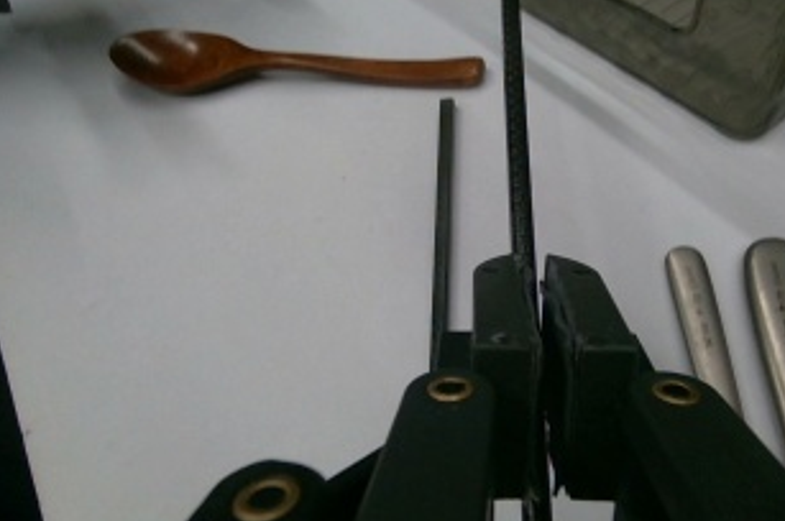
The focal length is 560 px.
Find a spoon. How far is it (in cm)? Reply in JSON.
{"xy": [182, 62], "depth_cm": 26.0}
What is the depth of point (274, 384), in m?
0.180
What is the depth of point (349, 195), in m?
0.222
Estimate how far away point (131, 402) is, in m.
0.183
